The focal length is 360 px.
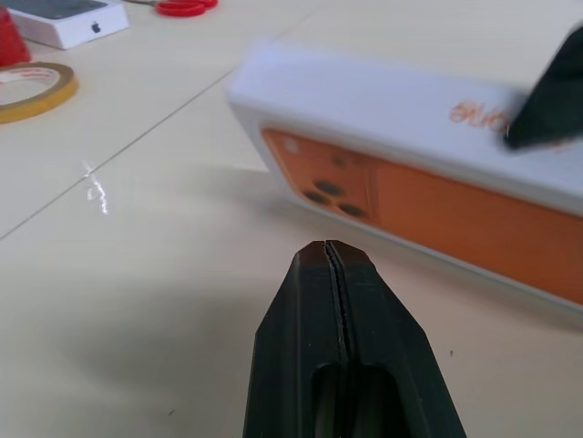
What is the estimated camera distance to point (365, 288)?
0.230ft

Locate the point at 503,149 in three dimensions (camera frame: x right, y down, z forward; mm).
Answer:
(61, -21, 103)

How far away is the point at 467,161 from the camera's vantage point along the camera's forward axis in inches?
4.14

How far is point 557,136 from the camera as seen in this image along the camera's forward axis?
0.299 ft

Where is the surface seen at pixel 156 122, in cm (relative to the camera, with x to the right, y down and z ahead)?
(-10.4, -7.5, 27.4)

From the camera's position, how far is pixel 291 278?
0.246 ft

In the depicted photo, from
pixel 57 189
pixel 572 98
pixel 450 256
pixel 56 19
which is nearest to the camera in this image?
pixel 572 98

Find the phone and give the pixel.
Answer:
(427, 196)

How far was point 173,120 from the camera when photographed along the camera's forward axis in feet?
0.90

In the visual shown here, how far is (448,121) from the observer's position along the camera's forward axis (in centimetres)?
11.0

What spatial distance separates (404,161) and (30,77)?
0.39 meters

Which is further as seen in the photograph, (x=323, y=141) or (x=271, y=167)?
(x=271, y=167)

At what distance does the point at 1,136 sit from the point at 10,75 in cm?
11.3

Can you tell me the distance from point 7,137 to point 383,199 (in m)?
0.29

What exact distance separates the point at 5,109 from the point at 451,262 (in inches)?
13.50

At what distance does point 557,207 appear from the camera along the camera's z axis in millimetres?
100

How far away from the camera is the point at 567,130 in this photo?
9.0cm

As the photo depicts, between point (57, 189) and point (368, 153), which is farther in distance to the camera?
point (57, 189)
